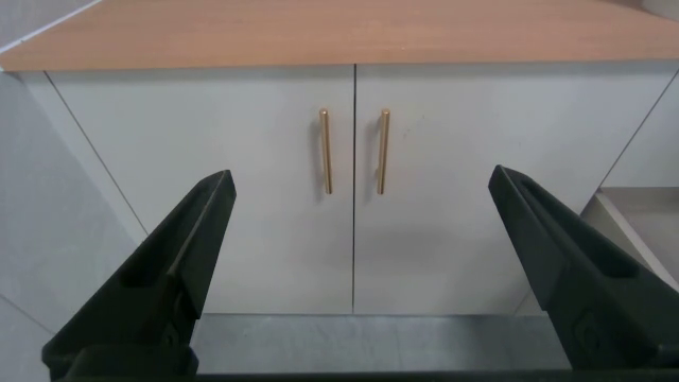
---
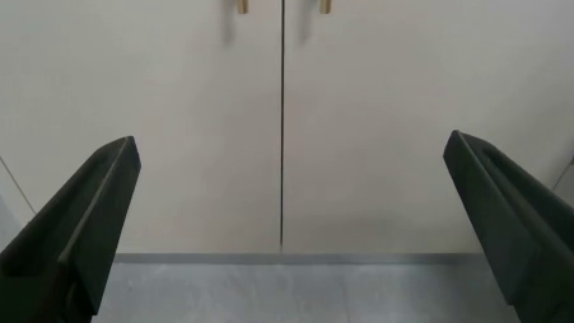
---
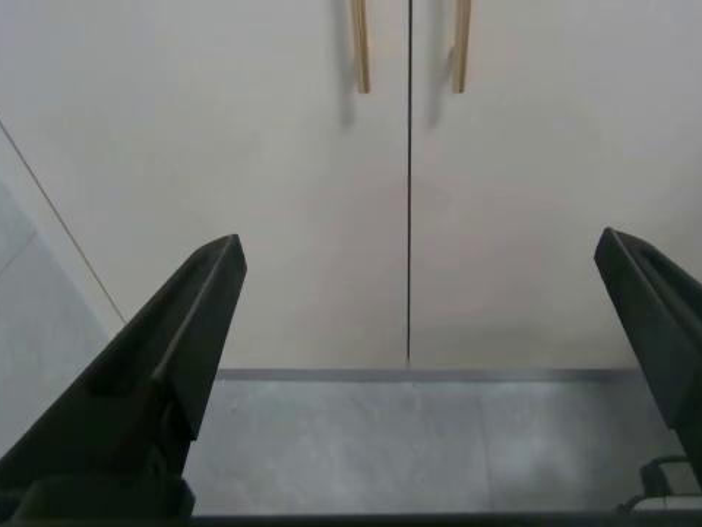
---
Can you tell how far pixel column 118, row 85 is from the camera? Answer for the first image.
407 mm
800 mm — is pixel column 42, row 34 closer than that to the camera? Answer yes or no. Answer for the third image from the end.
yes
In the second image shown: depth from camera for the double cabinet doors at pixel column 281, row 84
455 mm
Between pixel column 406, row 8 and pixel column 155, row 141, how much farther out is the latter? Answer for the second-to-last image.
96 mm
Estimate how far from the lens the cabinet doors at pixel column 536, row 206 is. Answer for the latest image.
469 mm
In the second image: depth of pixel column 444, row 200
607 mm
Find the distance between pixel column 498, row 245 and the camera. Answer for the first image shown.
637 mm
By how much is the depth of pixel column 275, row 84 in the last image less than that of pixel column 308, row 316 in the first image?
519 mm
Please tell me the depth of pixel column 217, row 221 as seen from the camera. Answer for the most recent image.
505 mm
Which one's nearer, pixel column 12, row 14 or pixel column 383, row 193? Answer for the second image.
pixel column 12, row 14
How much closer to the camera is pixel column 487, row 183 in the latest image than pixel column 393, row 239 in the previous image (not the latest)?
212 mm
